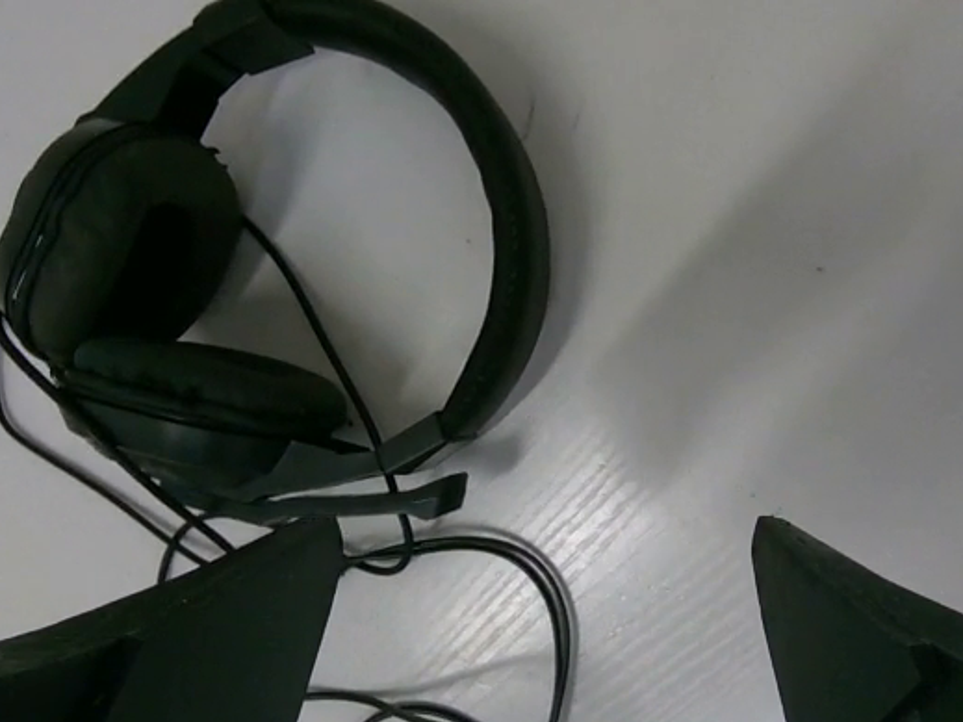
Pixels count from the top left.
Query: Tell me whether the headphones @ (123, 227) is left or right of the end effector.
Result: Left.
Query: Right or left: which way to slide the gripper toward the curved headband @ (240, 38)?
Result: Left.
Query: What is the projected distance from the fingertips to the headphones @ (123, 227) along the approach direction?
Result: About 11.2 centimetres.
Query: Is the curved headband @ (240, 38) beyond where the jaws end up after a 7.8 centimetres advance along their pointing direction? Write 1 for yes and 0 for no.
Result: 1
